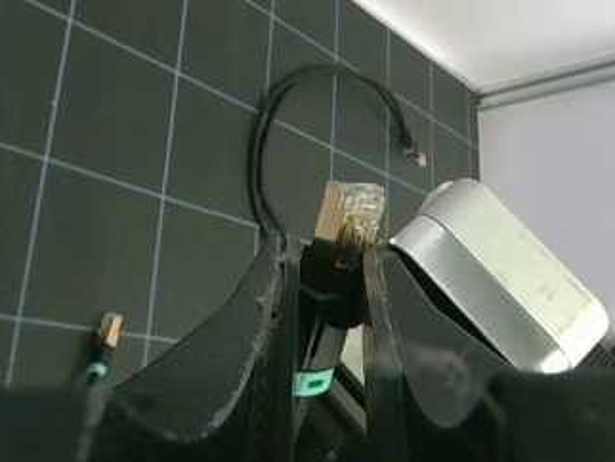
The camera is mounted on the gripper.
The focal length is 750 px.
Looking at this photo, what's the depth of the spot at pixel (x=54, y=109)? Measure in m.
0.527 m

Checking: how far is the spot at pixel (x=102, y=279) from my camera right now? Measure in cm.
54.2 cm

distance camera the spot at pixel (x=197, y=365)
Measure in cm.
8.5 cm

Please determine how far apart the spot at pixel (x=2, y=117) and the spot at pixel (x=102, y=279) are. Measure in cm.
13.0 cm

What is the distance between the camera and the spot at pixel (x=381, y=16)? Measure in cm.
89.3 cm

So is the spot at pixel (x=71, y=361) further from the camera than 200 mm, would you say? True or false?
True

